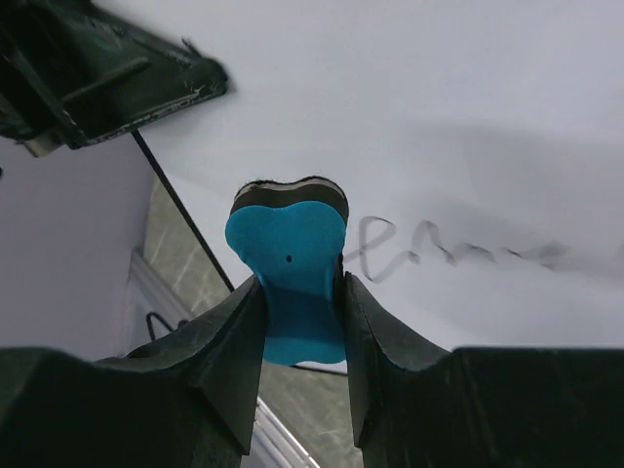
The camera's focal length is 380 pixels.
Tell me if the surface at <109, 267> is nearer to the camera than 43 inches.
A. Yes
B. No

A

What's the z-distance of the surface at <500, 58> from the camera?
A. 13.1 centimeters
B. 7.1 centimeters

A

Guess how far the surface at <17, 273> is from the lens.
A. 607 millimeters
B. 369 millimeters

A

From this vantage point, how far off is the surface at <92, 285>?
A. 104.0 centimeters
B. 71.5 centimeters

B

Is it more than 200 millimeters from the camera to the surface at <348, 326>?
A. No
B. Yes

A

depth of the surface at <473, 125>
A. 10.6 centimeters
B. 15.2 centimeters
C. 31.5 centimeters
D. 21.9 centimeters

B

